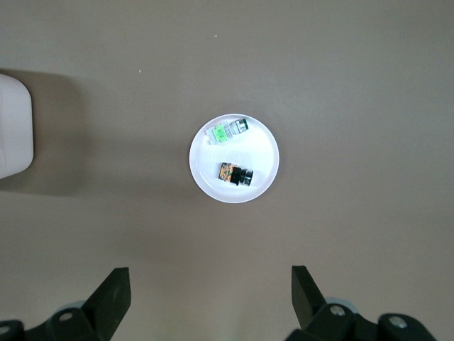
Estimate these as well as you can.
The distance from the fingertips to the plate seen at <252, 149> is 0.427 metres.
